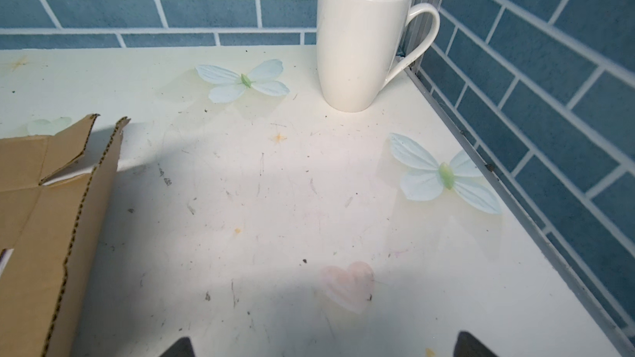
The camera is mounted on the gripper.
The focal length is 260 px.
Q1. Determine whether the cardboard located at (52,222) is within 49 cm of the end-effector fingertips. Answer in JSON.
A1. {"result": true}

